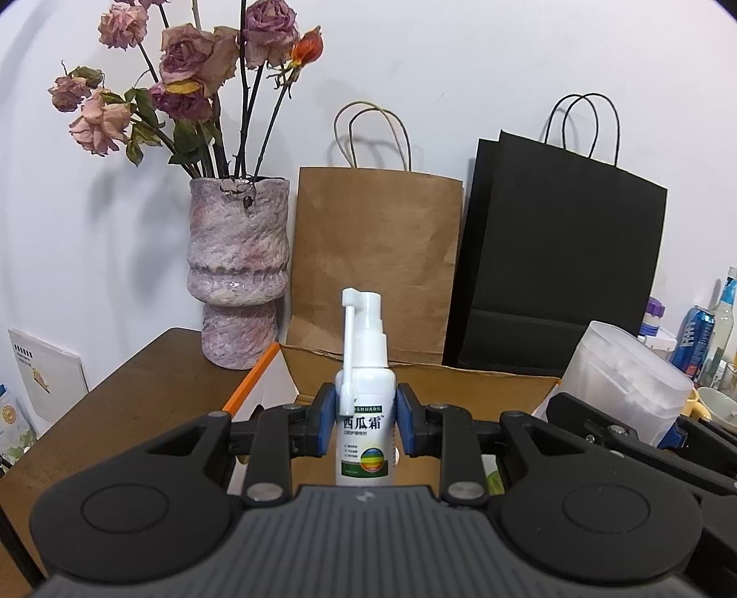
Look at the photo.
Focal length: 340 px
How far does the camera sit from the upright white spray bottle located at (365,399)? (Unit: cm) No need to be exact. It's 14cm away.
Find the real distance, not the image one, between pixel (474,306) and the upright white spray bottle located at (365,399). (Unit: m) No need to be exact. Approximately 0.27m.
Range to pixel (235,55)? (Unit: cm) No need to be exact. Its depth is about 24cm.
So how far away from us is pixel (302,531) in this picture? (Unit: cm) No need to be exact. That's 5cm.
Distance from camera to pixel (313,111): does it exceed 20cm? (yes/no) Yes.
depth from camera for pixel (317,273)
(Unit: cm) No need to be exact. Its depth is about 44cm.
